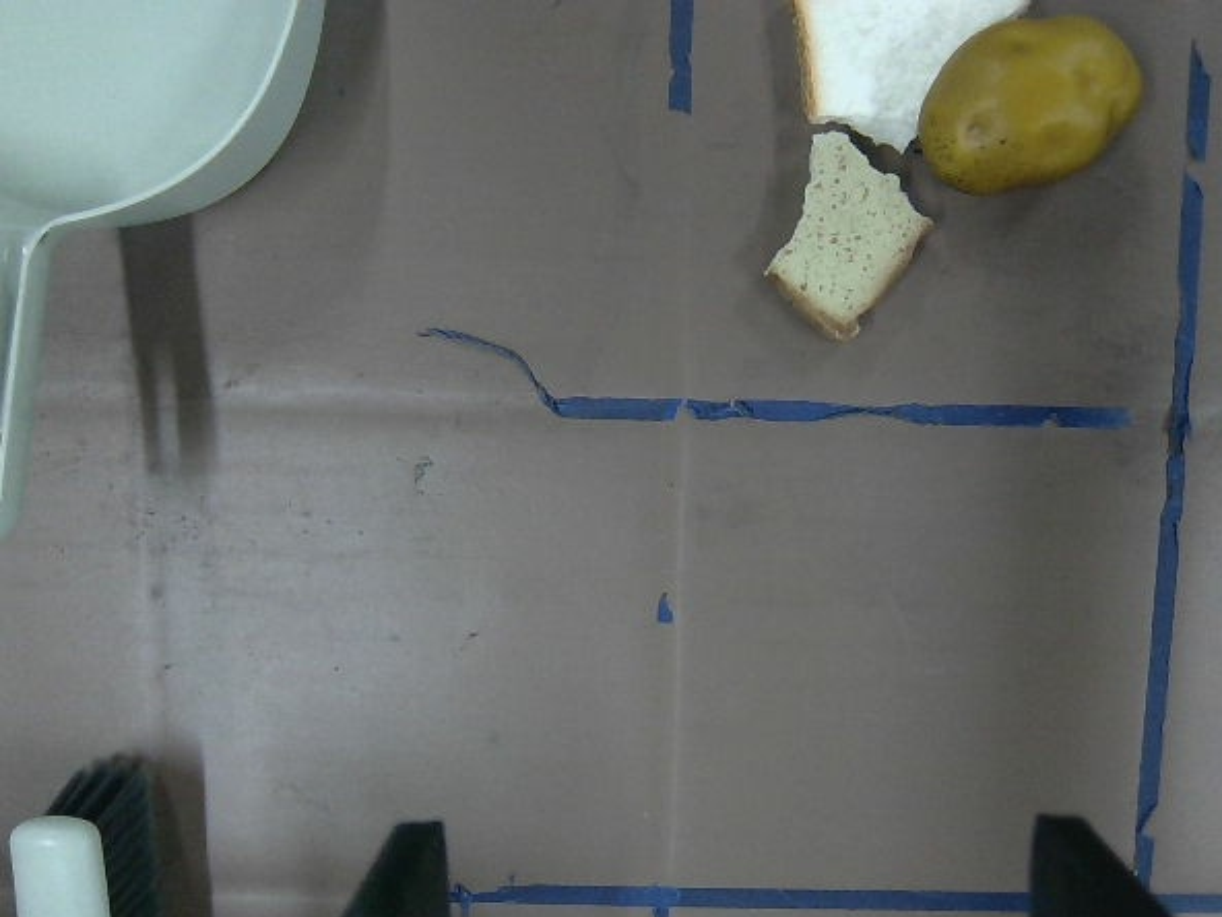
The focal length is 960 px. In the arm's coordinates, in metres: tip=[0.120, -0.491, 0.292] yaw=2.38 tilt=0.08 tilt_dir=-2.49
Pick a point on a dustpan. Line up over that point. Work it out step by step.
Dustpan: at (145, 112)
Where the gripper would land: (685, 595)
Error right in the image ≈ -0.239 m
Error up in the image ≈ 0.227 m
Image right, in the arm's axes = (cos(yaw), sin(yaw)) = (cos(2.38), sin(2.38)) = (-0.724, 0.690)
Image up, in the arm's axes = (-sin(yaw), cos(yaw)) = (-0.690, -0.724)
Move = error right × image right + error up × image up = -0.239 × (-0.724, 0.690) + 0.227 × (-0.690, -0.724) = (0.016, -0.329) m
Target = tip + move = (0.120, -0.491) + (0.016, -0.329) = (0.136, -0.820) m
Length of the move = √(0.016² + (-0.329)²) = 0.329 m
Lined up before moving (within 0.02 m)? 0.329 ≥ 0.02, so no
